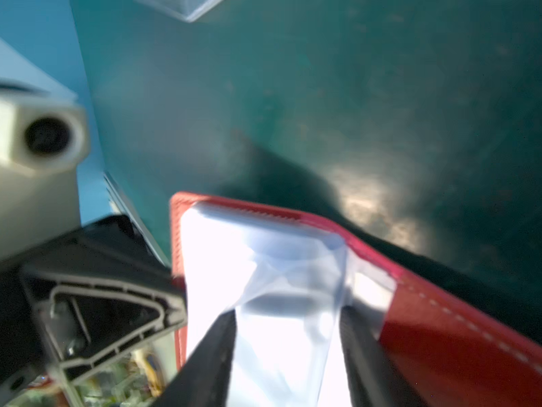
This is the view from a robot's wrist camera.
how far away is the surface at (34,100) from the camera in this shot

The depth is 10.6 cm.

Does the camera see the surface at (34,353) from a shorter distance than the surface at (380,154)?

no

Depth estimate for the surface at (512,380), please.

The depth is 5.4 cm.

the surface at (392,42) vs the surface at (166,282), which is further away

The surface at (166,282), I'd say.

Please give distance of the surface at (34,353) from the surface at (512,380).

Roughly 18.4 cm in a straight line.

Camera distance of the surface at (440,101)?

5.6 cm, roughly.

